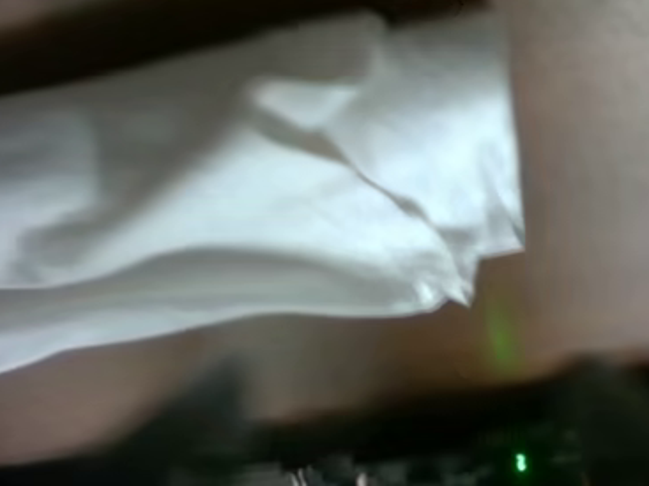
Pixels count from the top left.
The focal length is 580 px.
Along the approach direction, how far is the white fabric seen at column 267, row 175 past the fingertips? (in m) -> Roughly 0.054 m.
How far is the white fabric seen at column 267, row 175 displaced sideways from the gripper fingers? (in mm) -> Should be 34 mm left.
